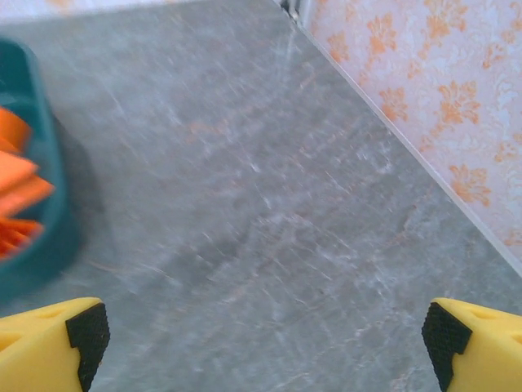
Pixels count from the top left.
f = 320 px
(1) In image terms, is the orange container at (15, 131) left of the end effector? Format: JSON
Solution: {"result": true}
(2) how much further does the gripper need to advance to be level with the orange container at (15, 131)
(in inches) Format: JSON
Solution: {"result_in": 8.6}
